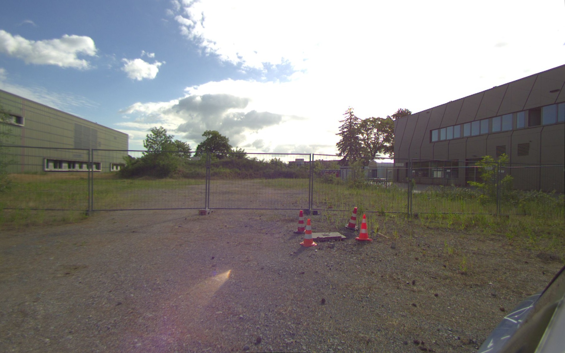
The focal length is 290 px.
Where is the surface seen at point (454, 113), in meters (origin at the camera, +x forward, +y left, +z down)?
(34.91, -21.05, -6.85)

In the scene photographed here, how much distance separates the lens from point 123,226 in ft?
24.0

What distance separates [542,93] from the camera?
25.0 meters

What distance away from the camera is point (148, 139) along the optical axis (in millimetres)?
44535

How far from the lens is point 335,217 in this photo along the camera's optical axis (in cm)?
874

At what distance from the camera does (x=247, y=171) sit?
61.6m

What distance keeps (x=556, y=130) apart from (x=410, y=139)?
20.1 meters

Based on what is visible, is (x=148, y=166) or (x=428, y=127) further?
(x=148, y=166)

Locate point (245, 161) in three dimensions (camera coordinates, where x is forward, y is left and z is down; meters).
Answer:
(66.03, 7.51, -2.55)

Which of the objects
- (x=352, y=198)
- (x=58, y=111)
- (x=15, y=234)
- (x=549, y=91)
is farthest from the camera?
(x=58, y=111)

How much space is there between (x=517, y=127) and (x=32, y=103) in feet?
191

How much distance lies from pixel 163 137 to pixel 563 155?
46.8 meters

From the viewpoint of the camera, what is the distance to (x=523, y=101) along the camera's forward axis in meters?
26.6

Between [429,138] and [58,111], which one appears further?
[58,111]

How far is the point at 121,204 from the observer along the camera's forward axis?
10987 millimetres

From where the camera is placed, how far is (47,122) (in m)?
43.6

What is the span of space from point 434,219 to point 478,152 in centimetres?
2843

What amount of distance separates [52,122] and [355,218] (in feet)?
173

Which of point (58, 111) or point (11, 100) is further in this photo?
point (58, 111)

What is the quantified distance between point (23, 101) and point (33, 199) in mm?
37144

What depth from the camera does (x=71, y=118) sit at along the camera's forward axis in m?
50.0

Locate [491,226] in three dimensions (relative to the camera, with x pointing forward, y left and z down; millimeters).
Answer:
(8461, -6171, 1473)

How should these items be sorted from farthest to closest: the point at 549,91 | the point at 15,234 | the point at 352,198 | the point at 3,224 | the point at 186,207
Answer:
1. the point at 549,91
2. the point at 352,198
3. the point at 186,207
4. the point at 3,224
5. the point at 15,234
